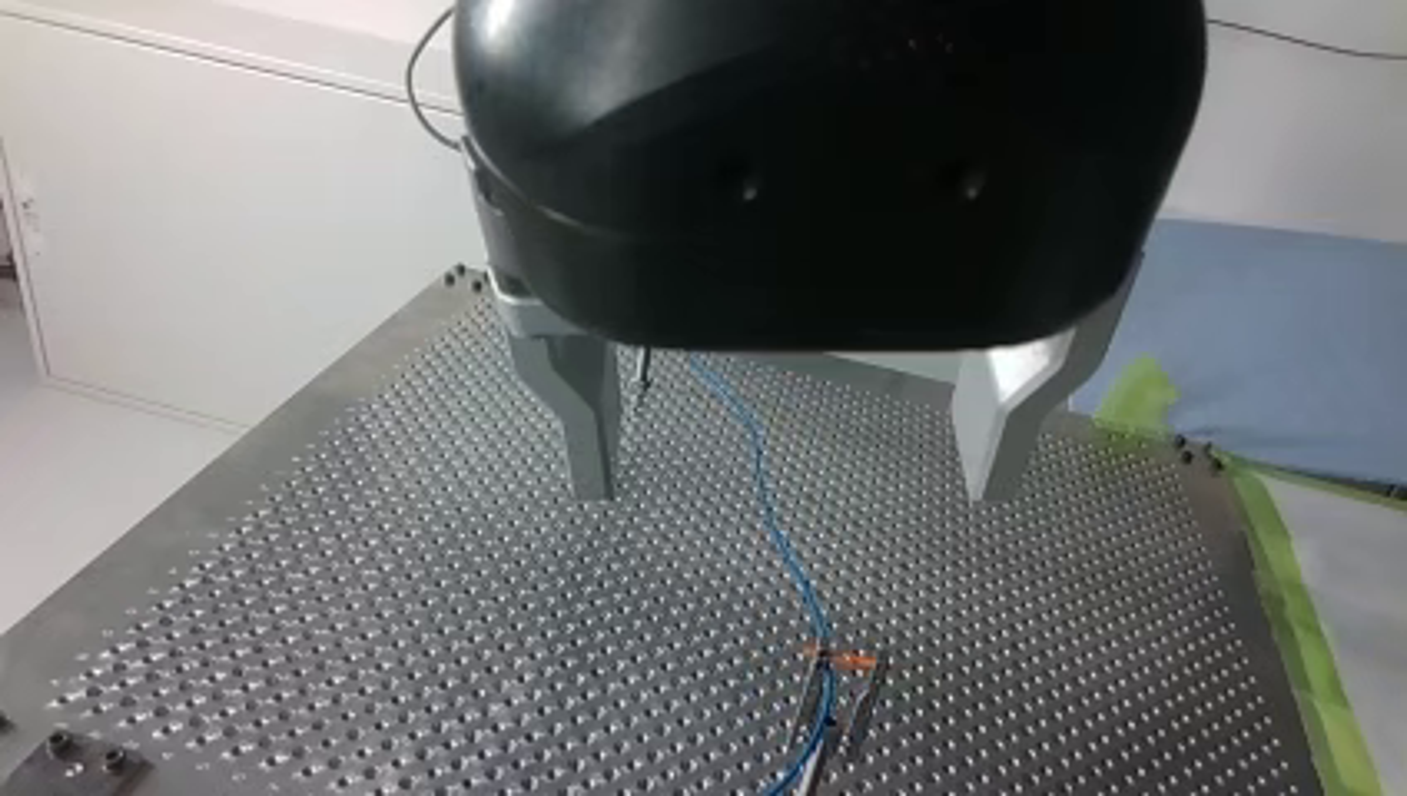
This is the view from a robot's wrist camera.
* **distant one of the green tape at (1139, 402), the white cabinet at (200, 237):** The white cabinet
